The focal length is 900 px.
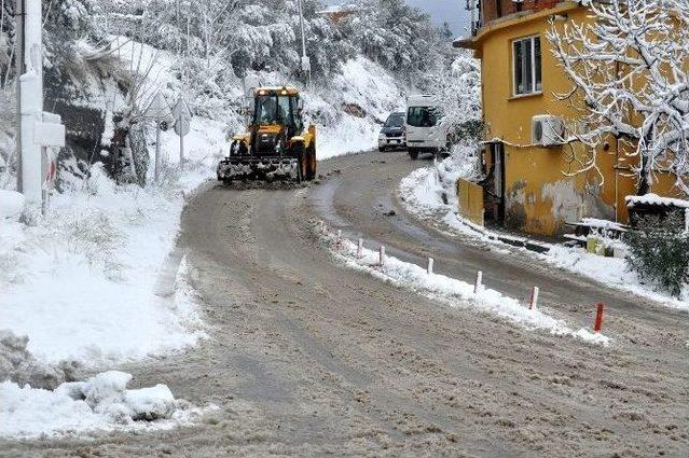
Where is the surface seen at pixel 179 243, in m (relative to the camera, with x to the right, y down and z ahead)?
(-3.16, 0.27, 17.25)

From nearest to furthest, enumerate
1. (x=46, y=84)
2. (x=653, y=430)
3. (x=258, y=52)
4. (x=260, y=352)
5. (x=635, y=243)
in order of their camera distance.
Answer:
(x=653, y=430)
(x=260, y=352)
(x=635, y=243)
(x=46, y=84)
(x=258, y=52)

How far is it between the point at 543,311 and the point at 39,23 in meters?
8.20

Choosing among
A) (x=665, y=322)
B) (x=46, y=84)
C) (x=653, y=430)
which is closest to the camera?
(x=653, y=430)

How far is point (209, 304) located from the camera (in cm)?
1165

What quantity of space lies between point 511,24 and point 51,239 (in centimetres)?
1315

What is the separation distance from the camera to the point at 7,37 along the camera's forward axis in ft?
68.1

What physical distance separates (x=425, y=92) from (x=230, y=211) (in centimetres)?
4640

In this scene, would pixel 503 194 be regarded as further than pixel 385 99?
No

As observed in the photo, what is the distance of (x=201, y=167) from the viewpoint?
104 ft

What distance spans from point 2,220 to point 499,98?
1394 centimetres

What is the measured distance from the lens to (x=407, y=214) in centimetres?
2324

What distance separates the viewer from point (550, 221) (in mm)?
20534

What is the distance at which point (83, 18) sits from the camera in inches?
875

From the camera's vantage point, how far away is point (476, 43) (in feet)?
80.1

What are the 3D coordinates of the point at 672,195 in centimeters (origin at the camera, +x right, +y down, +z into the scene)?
(684, -70, 1882)

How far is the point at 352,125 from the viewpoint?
176 feet

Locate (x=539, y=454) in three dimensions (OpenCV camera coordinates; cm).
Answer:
(133, 154, 616)

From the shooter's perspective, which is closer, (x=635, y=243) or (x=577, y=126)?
(x=635, y=243)

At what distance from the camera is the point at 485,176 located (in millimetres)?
24050

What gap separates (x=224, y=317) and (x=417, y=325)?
2.34 m

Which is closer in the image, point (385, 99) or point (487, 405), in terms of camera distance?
point (487, 405)

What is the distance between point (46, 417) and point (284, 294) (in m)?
6.20
